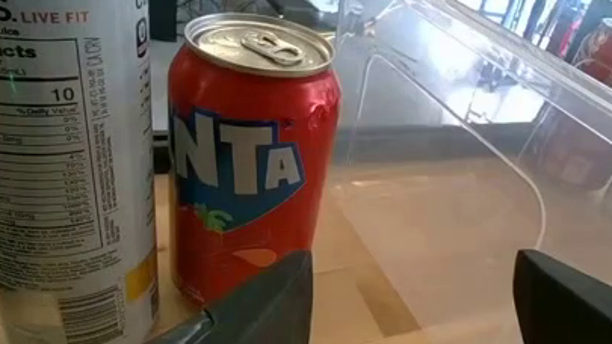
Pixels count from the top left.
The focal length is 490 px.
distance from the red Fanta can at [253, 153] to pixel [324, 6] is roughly 300.0 centimeters
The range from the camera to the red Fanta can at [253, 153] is 17.1 centimeters.
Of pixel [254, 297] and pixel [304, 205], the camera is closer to pixel [254, 297].
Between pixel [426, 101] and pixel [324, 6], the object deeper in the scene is pixel [324, 6].
